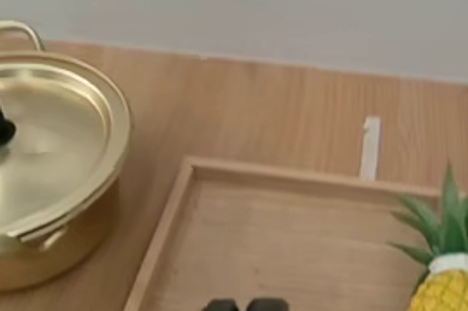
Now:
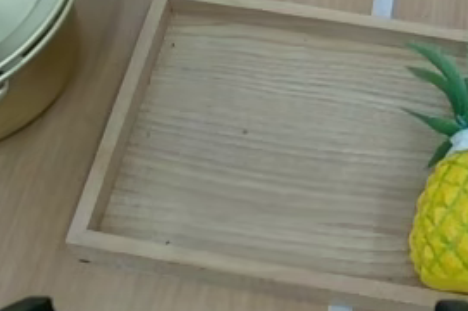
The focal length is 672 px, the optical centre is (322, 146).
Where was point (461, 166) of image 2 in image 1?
[438, 284]
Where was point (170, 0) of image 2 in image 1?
[194, 169]
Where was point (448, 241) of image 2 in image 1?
out of view
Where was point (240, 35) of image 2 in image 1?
[252, 196]
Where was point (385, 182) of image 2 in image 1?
[377, 310]
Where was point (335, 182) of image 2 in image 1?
out of view
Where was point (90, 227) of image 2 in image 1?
out of view
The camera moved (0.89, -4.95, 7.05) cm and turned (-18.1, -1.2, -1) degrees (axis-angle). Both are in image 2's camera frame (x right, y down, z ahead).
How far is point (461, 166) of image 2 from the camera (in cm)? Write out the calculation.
In image 1: (438, 284)
Lens distortion: small
With the camera's turn undone = (438, 284) rotated by (18.1, 1.2, 1) degrees = (450, 72)
Parallax in y = 72 - 166 = -94 px
Pixels from centre = 72 - 146 = -74 px
Depth = (focal length · move down - pixels from centre · move ahead) / parallax = (672 · (-4.95) - (-74) · 7.05) / (-94) = (-3326.4 - (-521.7)) / (-94) = -2804.7 / (-94) = 29.8 cm
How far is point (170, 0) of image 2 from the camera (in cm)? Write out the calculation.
In image 1: (194, 169)
Lens distortion: small
With the camera's turn undone = (194, 169) rotated by (18.1, 1.2, 1) degrees = (205, -50)
Parallax in y = -50 - 0 = -50 px
Pixels from centre = -50 - 146 = -196 px
Depth = (focal length · move down - pixels from centre · move ahead) / parallax = (672 · (-4.95) - (-196) · 7.05) / (-50) = (-3326.4 - (-1381.8)) / (-50) = -1944.6 / (-50) = 38.9 cm
